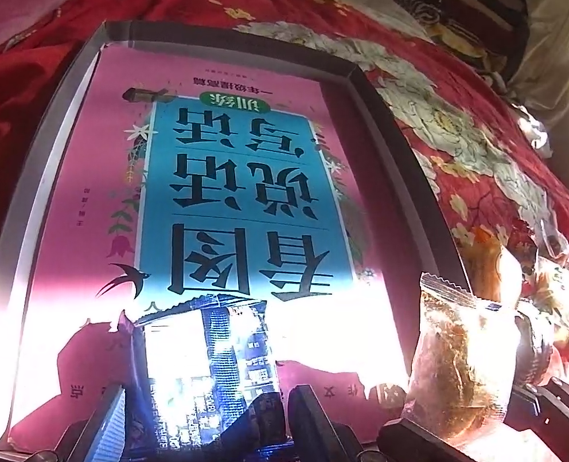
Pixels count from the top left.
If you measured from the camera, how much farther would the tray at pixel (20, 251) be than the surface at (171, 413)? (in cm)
2.3
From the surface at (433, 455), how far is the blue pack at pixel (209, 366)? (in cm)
8.2
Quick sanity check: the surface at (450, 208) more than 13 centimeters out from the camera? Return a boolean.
True
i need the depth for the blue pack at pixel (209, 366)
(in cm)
11.1
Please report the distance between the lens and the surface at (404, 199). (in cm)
24.0
